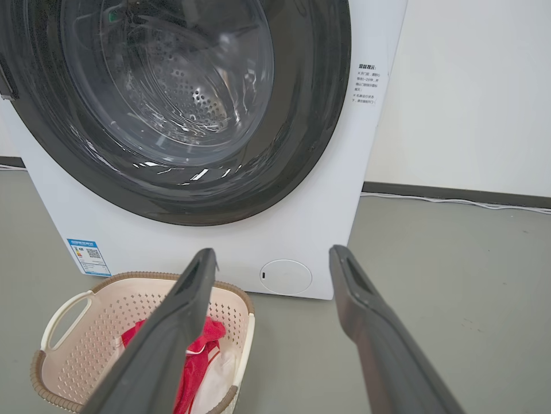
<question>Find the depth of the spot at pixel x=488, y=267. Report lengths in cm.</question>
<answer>80.6 cm</answer>
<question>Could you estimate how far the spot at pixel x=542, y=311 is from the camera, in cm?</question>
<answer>67.4 cm</answer>
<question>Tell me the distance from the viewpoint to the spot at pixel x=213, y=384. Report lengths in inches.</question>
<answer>17.7 in</answer>
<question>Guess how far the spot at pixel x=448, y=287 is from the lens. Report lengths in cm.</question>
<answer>73.0 cm</answer>
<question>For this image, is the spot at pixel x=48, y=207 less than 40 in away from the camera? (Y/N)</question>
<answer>Y</answer>
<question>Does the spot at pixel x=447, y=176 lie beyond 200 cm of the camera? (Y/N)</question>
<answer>N</answer>
